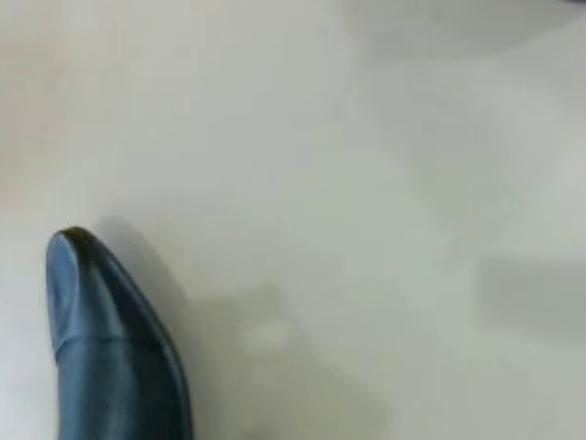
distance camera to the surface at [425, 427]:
0.338 m
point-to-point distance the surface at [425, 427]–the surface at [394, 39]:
0.195 m
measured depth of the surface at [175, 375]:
0.381 m
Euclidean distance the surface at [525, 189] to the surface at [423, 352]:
0.095 m
